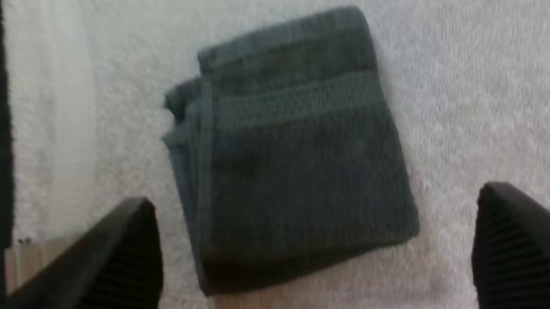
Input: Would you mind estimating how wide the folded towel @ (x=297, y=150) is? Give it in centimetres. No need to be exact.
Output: About 15 centimetres
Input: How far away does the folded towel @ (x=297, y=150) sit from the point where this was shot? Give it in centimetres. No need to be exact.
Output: About 39 centimetres
